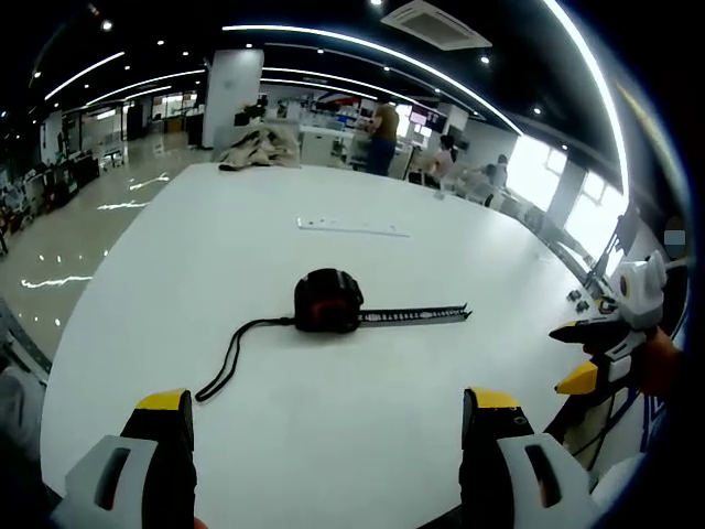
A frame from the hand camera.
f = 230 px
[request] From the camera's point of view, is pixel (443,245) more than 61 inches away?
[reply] No.
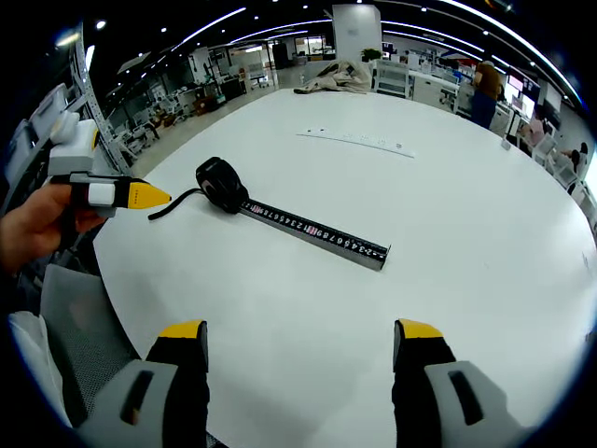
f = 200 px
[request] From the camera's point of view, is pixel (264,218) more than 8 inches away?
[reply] Yes.
